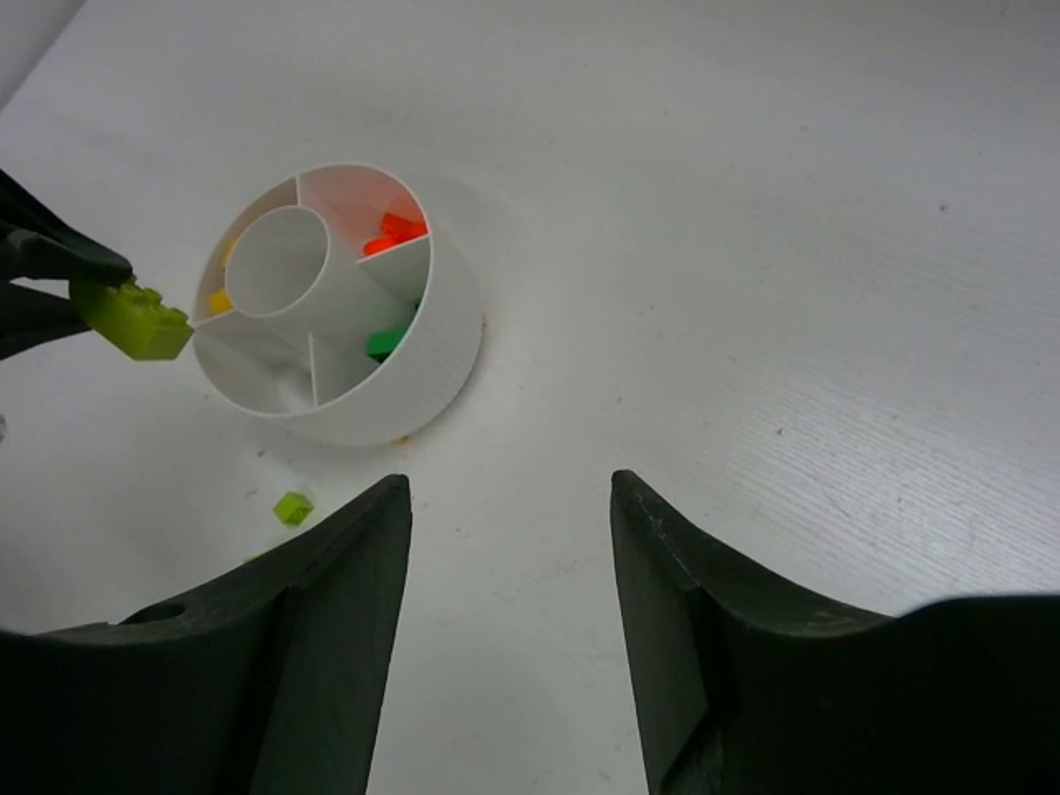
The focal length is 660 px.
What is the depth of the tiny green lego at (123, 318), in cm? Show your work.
Physical size ≈ 2.9 cm
Edge pixels: (107, 340), (147, 288)
Size in the image = √((147 − 107)² + (340 − 288)²) = 66 px
Depth = focal length × physical size / size in the image = 660 × 2.9 / 66 = 29.0 cm
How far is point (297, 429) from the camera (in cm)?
34.6
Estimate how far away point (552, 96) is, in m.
0.454
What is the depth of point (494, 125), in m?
0.461
